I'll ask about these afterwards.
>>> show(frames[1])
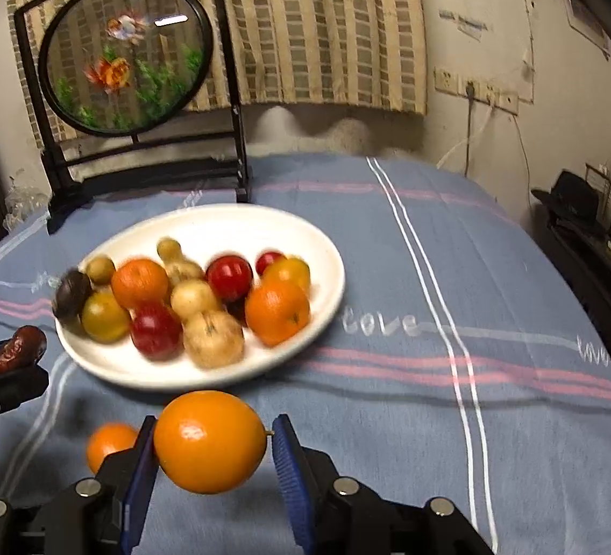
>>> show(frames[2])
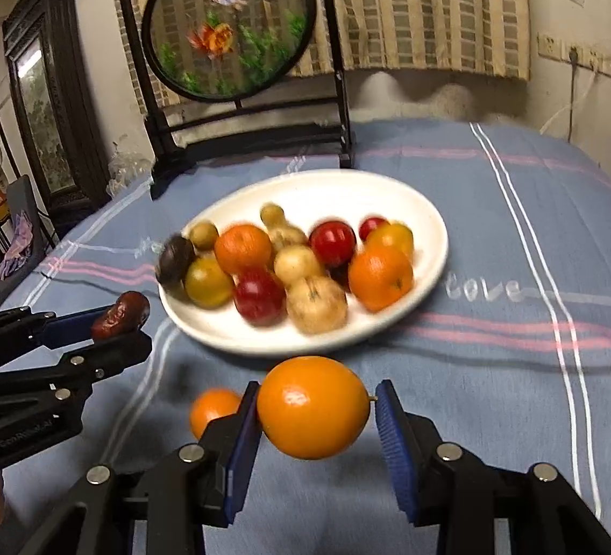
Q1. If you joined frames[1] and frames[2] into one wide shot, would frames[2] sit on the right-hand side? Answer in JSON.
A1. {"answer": "no"}

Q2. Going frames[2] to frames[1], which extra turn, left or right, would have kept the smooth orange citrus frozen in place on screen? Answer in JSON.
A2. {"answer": "left"}

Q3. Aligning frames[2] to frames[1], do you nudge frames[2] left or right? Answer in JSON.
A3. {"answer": "left"}

